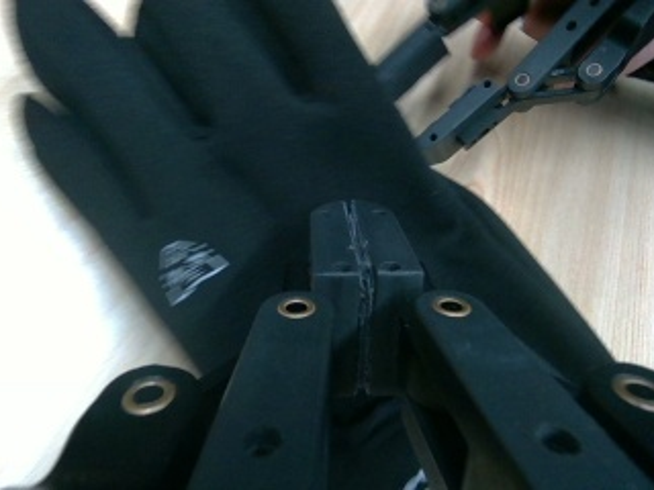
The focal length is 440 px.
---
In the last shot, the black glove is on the left.
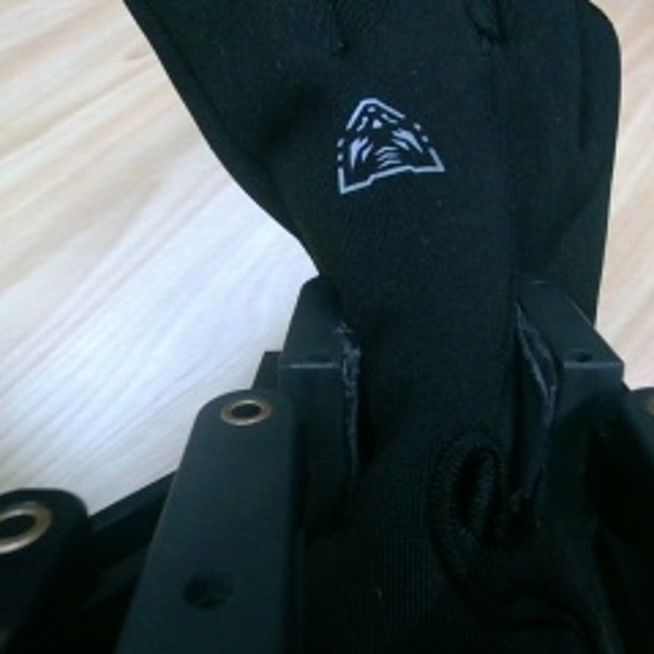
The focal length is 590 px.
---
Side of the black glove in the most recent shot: right.
